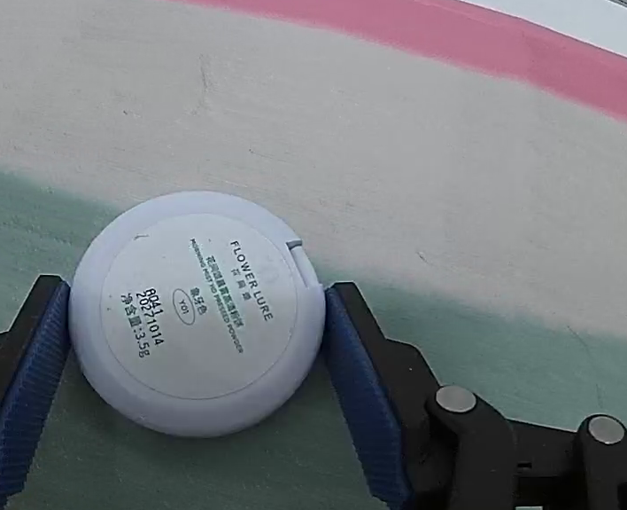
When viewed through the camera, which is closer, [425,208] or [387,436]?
[387,436]

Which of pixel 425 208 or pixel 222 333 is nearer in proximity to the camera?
pixel 222 333

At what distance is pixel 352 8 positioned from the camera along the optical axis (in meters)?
0.174

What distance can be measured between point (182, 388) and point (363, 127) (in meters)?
0.091

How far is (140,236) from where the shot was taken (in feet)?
0.372

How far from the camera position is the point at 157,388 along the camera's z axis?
0.104 meters

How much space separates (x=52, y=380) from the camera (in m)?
0.098

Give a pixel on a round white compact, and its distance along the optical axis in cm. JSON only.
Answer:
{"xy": [198, 324], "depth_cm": 10.9}

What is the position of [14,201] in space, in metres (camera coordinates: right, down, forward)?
(-0.080, -0.012, 0.131)

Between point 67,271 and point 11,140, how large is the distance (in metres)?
0.046

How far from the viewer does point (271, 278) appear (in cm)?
11.5

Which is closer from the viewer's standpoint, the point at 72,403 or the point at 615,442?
the point at 615,442

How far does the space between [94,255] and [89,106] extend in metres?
0.058

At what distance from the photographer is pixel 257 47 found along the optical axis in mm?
161

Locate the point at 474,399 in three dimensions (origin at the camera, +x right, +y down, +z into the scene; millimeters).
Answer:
(27, 24, 84)

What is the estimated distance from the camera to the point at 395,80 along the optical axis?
0.164 meters

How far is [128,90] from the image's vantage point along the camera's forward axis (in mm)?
150

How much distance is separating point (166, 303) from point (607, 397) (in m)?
0.122
